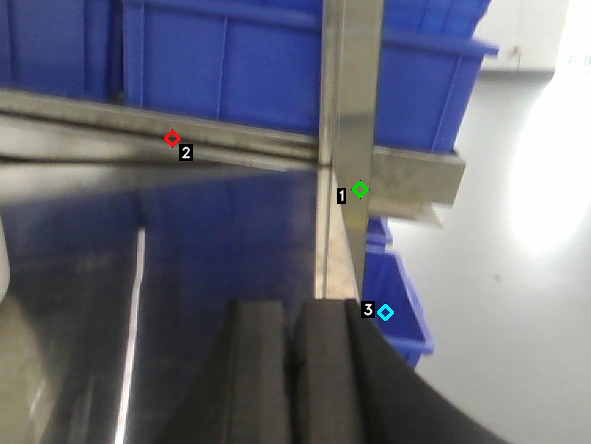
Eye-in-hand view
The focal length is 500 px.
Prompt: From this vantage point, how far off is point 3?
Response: In this image, the depth of point 3 is roughly 144.3 centimeters.

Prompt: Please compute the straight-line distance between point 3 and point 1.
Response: The distance of point 3 from point 1 is about 89.1 centimeters.

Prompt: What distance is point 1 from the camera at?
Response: Along the camera's viewing axis, point 1 is 62.2 centimeters out.

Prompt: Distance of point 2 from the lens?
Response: Measured from the camera, point 2 is 63.8 centimeters away.

